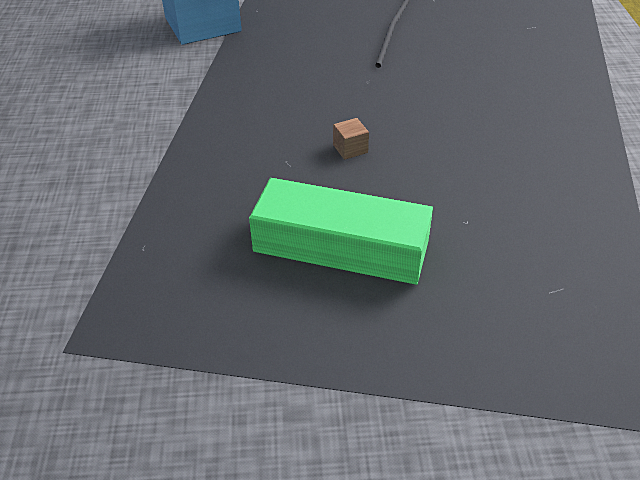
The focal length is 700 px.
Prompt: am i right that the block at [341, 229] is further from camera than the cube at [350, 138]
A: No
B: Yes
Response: A

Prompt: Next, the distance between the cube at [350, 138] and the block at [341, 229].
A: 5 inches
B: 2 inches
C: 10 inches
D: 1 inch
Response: A

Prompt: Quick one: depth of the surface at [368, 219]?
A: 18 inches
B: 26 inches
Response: A

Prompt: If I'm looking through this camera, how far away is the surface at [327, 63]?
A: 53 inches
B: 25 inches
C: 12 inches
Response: B

